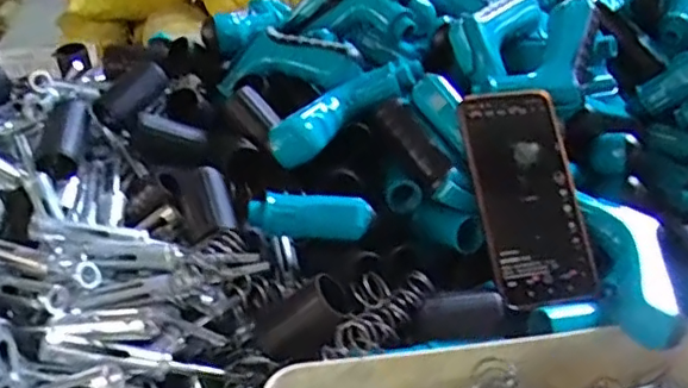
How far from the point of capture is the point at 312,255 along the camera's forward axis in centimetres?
51.2

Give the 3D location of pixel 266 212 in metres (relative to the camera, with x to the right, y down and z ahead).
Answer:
(-0.056, 0.013, 0.484)

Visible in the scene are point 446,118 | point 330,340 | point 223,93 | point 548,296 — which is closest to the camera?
point 330,340

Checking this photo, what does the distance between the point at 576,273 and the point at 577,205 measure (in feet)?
0.171

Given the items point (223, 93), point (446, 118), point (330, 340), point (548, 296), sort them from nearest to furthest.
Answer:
1. point (330, 340)
2. point (548, 296)
3. point (446, 118)
4. point (223, 93)

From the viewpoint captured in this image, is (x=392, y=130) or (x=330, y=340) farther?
(x=392, y=130)

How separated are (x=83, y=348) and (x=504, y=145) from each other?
12.71 inches

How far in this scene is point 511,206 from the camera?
19.64 inches

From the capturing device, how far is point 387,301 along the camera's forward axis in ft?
1.515

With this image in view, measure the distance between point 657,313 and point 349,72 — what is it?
312 mm

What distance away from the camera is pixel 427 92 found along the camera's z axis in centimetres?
54.4

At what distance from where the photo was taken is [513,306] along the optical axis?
1.558 ft

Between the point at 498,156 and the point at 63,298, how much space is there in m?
0.319

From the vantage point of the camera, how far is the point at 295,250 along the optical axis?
1.696ft

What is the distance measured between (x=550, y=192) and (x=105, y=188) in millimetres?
343

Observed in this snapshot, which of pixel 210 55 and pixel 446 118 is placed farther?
pixel 210 55

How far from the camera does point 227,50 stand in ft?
2.060

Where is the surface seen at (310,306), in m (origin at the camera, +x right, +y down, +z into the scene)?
(-0.021, 0.071, 0.427)

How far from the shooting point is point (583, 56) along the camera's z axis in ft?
1.808

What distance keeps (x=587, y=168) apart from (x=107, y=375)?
1.376ft

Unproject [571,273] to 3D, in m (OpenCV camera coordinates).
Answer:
(0.165, 0.057, 0.490)

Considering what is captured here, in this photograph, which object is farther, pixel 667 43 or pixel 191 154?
pixel 667 43

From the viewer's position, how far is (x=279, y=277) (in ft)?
1.653
